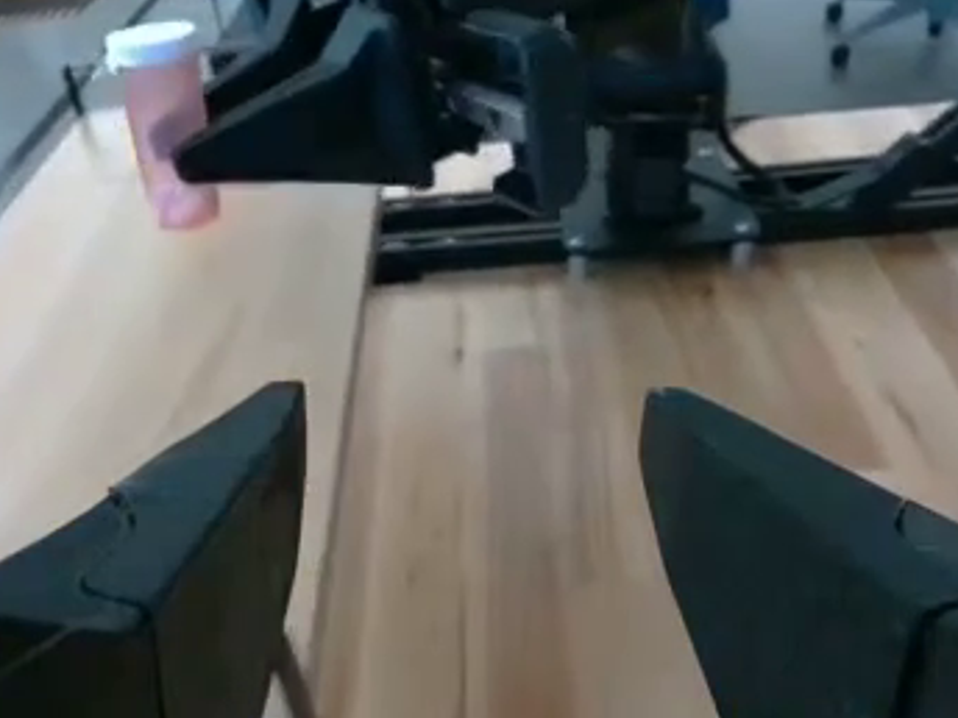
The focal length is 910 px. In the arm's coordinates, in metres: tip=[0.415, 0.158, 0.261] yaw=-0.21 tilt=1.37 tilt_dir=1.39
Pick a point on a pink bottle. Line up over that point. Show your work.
Pink bottle: at (154, 51)
Where the gripper would land: below the image
Gap right in the image ≈ -0.085 m
Gap up in the image ≈ 0.174 m
Image right, in the arm's axes = (cos(yaw), sin(yaw)) = (cos(-0.21), sin(-0.21)) = (0.978, -0.208)
Image up, in the arm's axes = (-sin(yaw), cos(yaw)) = (0.208, 0.978)
Move = gap right * image right + gap up * image up = -0.085 * (0.978, -0.208) + 0.174 * (0.208, 0.978) = (-0.047, 0.188) m
Target = tip + move = (0.415, 0.158) + (-0.047, 0.188) = (0.368, 0.346) m
Distance to move = sqrt((-0.047)^2 + 0.188^2) = 0.194 m
Lined up to begin with (within 0.02 m)? 0.194 >= 0.02, so no
